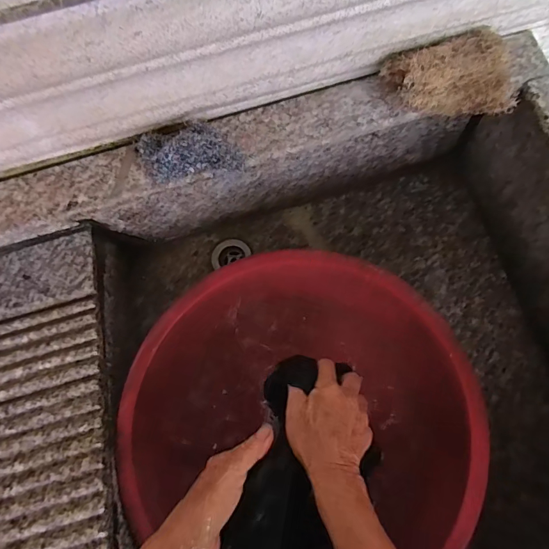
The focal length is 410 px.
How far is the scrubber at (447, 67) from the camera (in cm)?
39.7
